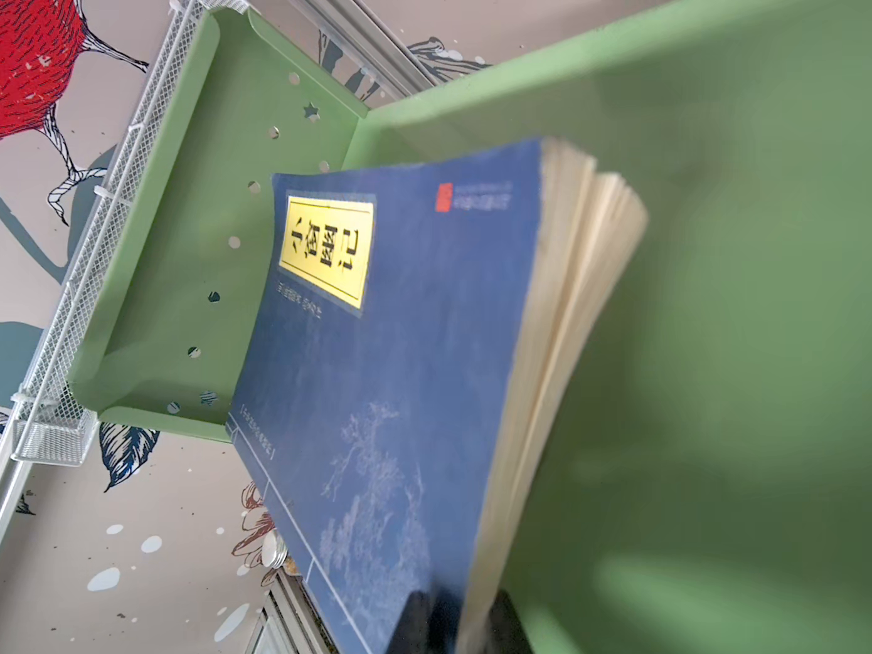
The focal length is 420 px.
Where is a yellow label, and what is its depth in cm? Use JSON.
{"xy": [329, 228], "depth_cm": 16.7}
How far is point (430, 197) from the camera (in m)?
0.105
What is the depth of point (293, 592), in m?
0.659
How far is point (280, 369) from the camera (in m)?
0.196
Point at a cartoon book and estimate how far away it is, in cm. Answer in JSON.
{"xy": [445, 273], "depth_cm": 9.8}
